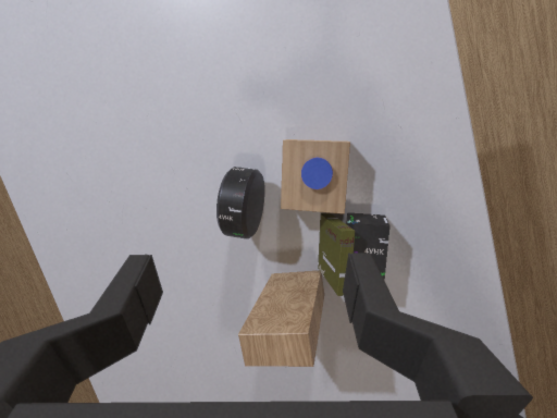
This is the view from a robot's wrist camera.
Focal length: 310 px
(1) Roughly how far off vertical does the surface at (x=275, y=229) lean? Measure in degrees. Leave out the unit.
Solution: 90
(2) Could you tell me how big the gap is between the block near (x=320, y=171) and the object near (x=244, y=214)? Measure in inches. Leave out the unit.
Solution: 1.1
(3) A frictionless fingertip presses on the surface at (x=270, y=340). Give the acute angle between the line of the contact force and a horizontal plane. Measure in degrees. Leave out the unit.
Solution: 89
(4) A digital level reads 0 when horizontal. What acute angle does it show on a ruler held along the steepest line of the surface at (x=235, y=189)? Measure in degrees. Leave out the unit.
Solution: 32
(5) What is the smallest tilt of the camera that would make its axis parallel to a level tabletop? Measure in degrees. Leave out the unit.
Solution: 72
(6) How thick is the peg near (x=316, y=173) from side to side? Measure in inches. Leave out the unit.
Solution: 1.3
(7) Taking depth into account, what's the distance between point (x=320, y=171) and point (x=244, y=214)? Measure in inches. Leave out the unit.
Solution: 3.8
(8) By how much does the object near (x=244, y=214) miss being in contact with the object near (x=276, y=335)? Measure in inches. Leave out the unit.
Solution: 2.7
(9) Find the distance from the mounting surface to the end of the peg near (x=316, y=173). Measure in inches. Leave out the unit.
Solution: 0.4
